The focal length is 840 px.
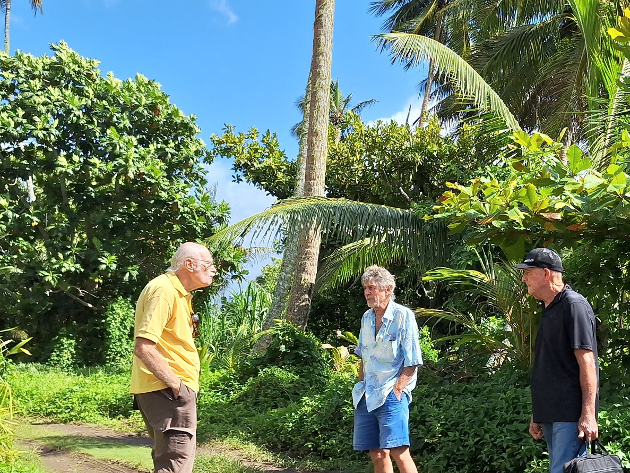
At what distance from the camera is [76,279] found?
1816 cm

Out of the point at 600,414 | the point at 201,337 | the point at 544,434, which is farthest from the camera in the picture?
the point at 201,337

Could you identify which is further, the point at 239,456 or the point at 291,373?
the point at 291,373

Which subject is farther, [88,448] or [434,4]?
[434,4]

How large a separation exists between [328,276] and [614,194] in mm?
7441

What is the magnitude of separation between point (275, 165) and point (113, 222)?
139 inches

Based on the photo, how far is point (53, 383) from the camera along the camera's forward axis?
14.3m

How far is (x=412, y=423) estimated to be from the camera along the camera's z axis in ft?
27.4

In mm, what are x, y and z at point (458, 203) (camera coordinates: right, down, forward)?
(1313, -298, 7563)

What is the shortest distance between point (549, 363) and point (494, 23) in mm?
13415

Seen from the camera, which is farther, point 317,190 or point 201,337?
point 201,337

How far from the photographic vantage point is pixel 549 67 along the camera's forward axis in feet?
50.3

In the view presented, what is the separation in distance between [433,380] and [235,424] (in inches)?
102

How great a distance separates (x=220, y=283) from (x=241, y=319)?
3.11ft

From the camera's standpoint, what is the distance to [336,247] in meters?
17.5

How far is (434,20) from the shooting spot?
28.0m

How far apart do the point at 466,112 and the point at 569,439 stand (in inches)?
456

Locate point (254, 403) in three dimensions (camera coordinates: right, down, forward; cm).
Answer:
(-81, 230, 1170)

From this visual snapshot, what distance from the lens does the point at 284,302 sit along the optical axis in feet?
48.1

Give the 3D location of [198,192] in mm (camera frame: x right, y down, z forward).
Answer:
(-2396, -917, 17978)

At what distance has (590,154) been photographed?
9.78 m

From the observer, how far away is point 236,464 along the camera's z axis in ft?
26.3

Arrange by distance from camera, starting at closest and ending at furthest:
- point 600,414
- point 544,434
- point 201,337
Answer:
point 544,434 < point 600,414 < point 201,337
